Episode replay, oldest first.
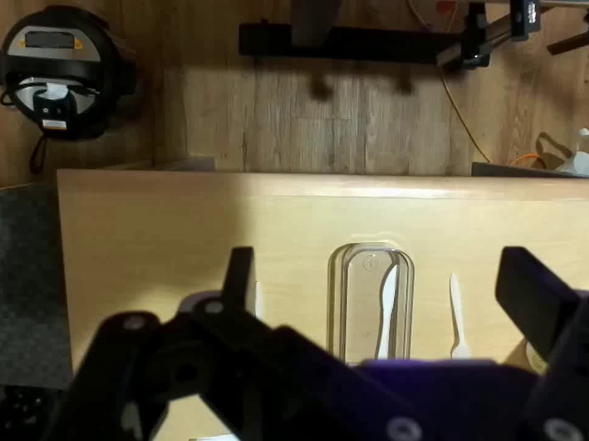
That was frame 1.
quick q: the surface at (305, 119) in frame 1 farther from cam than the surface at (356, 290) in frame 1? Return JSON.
{"estimate": true}
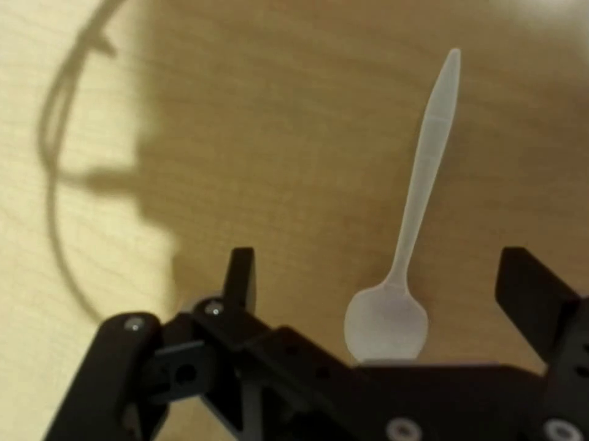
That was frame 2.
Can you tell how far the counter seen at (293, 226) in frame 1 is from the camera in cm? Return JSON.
{"estimate_cm": 56.4}
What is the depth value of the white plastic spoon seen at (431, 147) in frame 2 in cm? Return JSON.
{"estimate_cm": 18.2}
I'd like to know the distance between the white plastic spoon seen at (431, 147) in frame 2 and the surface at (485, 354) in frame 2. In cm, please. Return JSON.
{"estimate_cm": 8.9}
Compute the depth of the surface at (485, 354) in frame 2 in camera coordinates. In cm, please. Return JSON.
{"estimate_cm": 18.8}
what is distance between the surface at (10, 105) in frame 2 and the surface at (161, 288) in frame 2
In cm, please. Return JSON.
{"estimate_cm": 12.7}
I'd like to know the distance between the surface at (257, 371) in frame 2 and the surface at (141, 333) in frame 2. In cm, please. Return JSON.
{"estimate_cm": 3.0}
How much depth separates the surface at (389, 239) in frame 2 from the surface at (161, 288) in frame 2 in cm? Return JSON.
{"estimate_cm": 3.8}
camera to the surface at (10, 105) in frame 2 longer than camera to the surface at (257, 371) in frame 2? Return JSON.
{"estimate": true}
